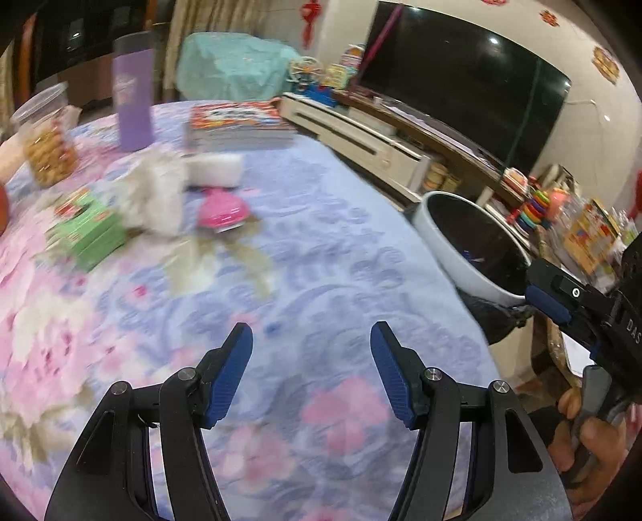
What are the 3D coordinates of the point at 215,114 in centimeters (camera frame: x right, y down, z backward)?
(-16.6, -26.7, -36.1)

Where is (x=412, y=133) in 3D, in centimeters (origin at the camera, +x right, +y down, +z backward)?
(55.2, -69.6, -110.9)

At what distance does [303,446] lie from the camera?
0.381 feet

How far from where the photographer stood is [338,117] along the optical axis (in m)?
1.350

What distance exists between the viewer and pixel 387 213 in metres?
0.276

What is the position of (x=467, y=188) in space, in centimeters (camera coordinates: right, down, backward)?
(89.5, -42.6, -114.6)

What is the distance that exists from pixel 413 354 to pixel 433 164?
1.329 meters

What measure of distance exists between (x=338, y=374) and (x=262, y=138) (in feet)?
1.114

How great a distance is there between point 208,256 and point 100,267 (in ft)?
0.332

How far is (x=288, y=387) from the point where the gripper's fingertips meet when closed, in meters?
0.045

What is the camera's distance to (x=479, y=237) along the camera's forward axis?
34.7cm

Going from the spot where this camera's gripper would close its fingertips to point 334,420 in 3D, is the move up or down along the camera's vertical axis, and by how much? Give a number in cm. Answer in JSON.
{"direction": "down", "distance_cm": 6.3}

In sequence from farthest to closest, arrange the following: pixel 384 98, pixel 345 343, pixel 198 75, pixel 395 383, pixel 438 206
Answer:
pixel 198 75 > pixel 384 98 > pixel 438 206 > pixel 345 343 > pixel 395 383

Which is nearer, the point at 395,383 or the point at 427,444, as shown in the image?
the point at 427,444

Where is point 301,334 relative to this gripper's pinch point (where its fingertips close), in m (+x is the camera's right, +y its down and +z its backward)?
(-0.005, 0.014, -0.035)

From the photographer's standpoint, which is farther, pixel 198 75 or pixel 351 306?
pixel 198 75

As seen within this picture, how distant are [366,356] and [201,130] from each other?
1.170ft

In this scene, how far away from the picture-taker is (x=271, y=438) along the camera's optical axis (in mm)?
116

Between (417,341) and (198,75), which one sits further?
(198,75)

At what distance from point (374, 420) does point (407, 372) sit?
0.285 ft

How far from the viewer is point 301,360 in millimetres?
154

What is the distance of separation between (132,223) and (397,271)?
0.242 metres

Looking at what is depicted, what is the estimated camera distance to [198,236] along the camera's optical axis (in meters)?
0.199

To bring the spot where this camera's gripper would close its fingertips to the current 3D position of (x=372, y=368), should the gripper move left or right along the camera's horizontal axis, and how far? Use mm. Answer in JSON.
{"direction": "right", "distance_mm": 45}

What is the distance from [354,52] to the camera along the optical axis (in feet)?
4.297

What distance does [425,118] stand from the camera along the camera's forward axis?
3.696 feet

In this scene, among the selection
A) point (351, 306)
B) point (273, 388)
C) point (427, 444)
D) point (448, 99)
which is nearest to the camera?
point (427, 444)
